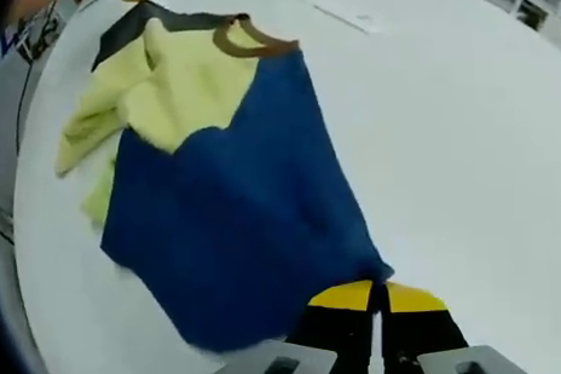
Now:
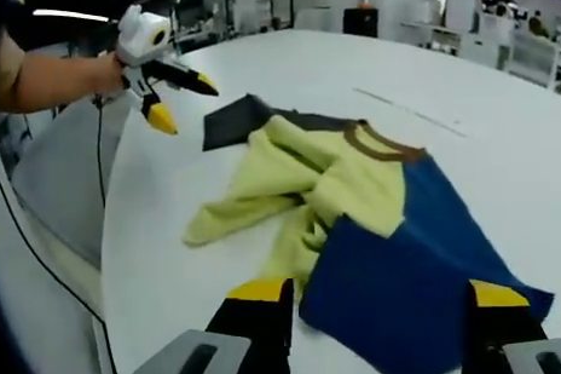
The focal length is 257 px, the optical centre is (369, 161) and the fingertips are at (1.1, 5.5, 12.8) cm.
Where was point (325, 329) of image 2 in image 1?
[132, 268]
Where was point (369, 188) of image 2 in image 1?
[189, 91]
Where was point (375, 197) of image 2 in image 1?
[191, 103]
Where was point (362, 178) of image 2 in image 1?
[188, 80]
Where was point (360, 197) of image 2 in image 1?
[164, 104]
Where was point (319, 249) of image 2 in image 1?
[115, 171]
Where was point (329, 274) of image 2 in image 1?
[125, 202]
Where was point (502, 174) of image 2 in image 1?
[395, 79]
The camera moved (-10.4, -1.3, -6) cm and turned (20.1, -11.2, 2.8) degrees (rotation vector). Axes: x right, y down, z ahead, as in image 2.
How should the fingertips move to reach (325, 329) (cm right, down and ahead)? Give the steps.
In image 1: (132, 268)
Lens distortion: too large to triangulate
Estimated depth ≈ 15.4 cm
Right of the camera ≈ -3.1 cm
Down from the camera ≈ 12.1 cm
From the fingertips = (right, down, depth) - fingertips = (-3.1, 12.1, 15.4) - (1.1, 5.5, 12.8) = (-4.2, 6.6, 2.6) cm
Between the fingers? no
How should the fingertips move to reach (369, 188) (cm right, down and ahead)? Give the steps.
In image 1: (189, 91)
Lens distortion: too large to triangulate
Estimated depth ≈ 23.3 cm
Right of the camera = (x - centre x) × depth / focal length = (369 - 369) × 23.3 / 257 = 0.0 cm
Down from the camera = (y - centre y) × depth / focal length = (188 - 161) × 23.3 / 257 = 2.4 cm
From the fingertips = (right, down, depth) - fingertips = (0.0, 2.4, 23.3) - (1.1, 5.5, 12.8) = (-1.1, -3.1, 10.5) cm
Between the fingers? no
